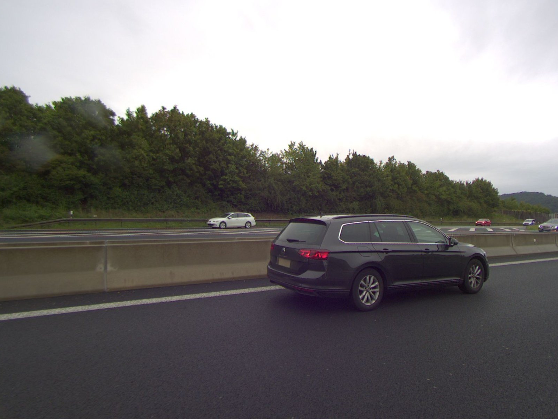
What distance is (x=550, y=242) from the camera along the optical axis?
14.9m

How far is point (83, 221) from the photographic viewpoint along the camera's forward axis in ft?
100

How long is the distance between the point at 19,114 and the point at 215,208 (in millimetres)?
20359

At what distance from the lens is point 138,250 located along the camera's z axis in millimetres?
6566

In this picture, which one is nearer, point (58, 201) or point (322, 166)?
point (58, 201)

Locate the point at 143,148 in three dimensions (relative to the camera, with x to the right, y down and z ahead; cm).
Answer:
(-1472, -632, 3733)

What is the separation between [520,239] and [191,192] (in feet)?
106

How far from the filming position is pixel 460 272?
257 inches

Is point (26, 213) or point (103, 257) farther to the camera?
point (26, 213)

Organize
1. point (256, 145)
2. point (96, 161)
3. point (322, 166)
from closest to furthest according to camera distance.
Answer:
1. point (96, 161)
2. point (256, 145)
3. point (322, 166)

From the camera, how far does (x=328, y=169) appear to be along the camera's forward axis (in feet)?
178

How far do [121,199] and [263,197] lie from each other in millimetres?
17549

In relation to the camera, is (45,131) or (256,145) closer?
(45,131)

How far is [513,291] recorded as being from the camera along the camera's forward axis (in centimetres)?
651

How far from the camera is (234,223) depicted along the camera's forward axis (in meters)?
31.4

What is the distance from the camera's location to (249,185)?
145ft

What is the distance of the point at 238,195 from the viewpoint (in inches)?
1672

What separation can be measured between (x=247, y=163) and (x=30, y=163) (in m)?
25.3

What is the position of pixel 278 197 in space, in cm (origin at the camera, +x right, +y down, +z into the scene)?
(-8, -153, 4556)

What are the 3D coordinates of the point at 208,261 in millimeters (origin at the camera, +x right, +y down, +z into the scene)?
(-1494, 1052, 7291)

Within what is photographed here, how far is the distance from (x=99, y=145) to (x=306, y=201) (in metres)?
26.4

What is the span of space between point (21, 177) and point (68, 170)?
3.54m

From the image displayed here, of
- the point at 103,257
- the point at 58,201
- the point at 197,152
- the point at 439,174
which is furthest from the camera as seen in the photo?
the point at 439,174
